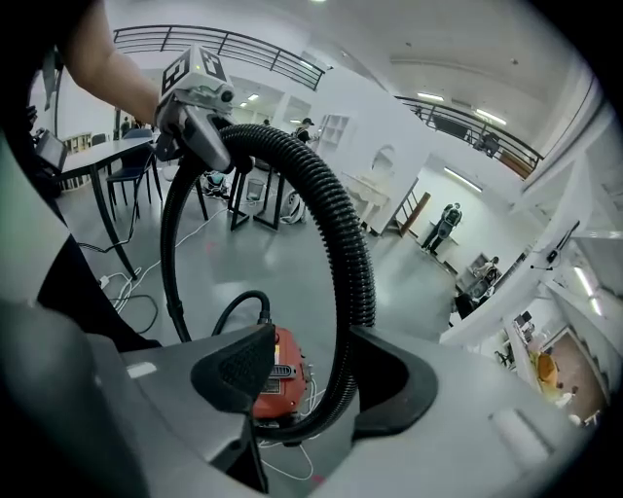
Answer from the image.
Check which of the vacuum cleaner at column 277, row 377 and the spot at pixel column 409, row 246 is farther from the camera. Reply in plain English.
When the vacuum cleaner at column 277, row 377 and the spot at pixel column 409, row 246 are compared by camera distance, the farther is the spot at pixel column 409, row 246.
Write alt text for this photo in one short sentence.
A gripper's view of a looped black ribbed hose in a bright white room with a grey floor.
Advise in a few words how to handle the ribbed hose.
Grip it firmly without kinking it.
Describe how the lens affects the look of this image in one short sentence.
The wide fisheye lens bends straight lines and leaves dark, rounded corners.
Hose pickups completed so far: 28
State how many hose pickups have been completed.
28 hose pickups
